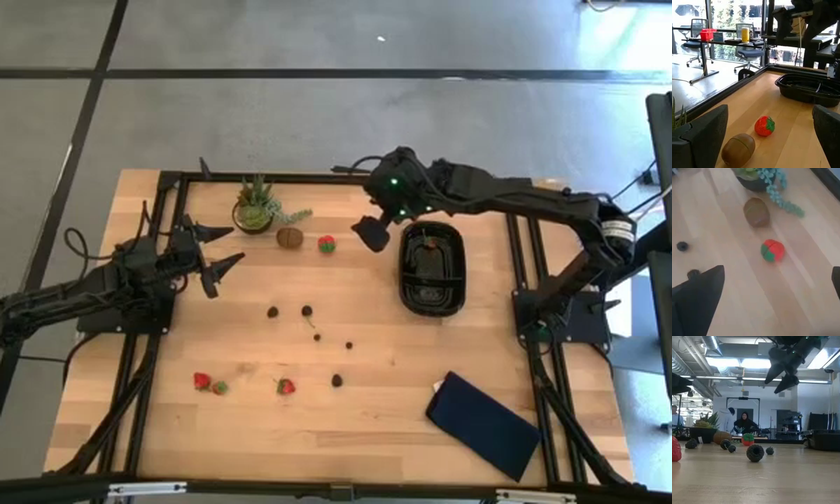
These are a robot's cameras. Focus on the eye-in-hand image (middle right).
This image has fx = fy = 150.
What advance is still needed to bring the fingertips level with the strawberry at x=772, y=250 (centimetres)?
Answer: 17.1
